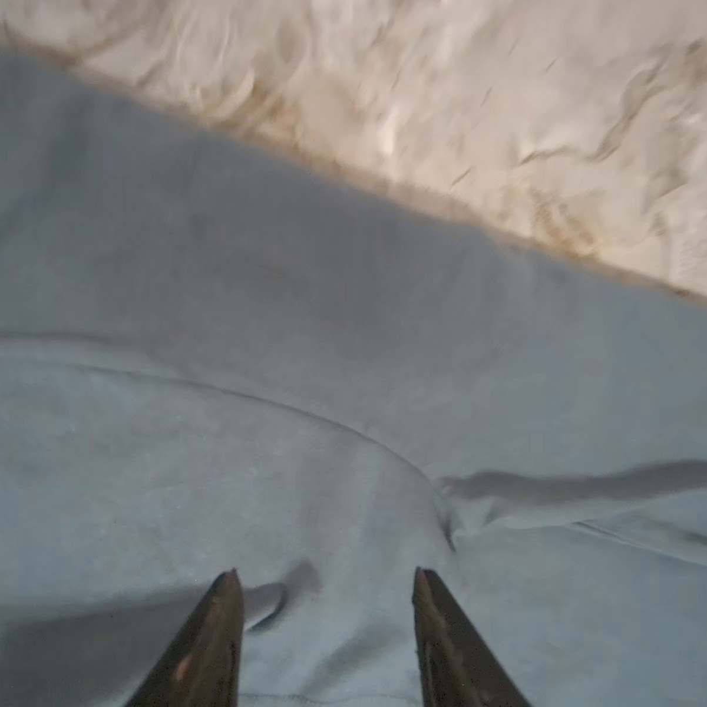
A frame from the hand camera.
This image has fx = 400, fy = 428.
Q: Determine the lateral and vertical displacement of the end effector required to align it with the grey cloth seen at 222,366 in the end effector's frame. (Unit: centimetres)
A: 5 cm left and 1 cm up should do it.
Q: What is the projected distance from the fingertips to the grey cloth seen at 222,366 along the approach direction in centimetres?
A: About 9 cm, forward only.
